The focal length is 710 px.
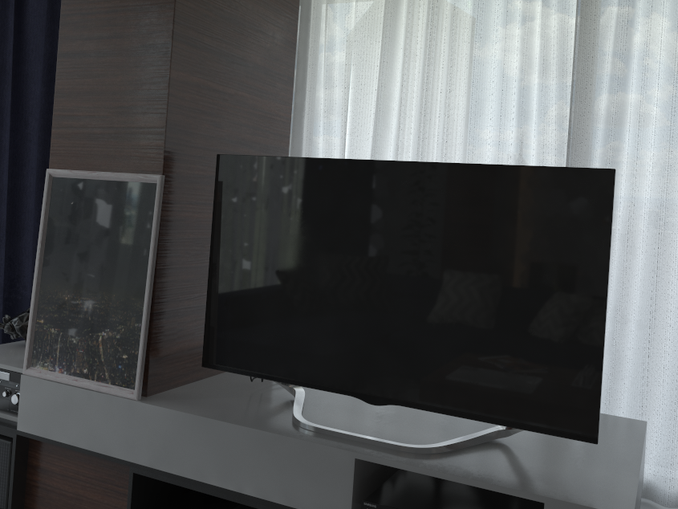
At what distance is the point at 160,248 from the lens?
2262mm

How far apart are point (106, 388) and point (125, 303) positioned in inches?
10.7

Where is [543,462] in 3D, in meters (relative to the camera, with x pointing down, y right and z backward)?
(0.55, 0.55, -1.94)

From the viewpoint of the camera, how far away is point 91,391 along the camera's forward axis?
7.55 feet

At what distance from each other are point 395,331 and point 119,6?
4.56ft

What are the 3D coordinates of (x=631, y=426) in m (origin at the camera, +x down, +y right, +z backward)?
(0.55, 0.94, -2.34)

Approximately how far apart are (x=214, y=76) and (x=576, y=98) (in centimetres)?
163

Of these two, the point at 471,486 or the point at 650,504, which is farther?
the point at 650,504

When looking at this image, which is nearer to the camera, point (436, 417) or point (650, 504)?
point (436, 417)

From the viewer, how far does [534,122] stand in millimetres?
3224

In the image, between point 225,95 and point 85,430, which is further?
point 225,95

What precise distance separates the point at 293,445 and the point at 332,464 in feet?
0.41

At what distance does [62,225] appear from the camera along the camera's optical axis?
94.3 inches

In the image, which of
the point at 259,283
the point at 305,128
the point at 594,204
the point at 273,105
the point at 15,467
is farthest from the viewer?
the point at 305,128

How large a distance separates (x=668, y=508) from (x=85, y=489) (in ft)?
7.52

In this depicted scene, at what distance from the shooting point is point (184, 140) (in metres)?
2.31

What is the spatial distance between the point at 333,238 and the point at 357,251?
9cm

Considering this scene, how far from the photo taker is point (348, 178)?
6.95 feet

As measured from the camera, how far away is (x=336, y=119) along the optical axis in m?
3.64

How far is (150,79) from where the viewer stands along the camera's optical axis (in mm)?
2244

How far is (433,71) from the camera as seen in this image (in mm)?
3376

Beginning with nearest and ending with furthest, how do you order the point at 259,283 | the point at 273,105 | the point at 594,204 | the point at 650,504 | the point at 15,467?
the point at 594,204 → the point at 259,283 → the point at 15,467 → the point at 273,105 → the point at 650,504

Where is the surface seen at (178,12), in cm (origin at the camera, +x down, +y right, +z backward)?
(-77, -51, -221)
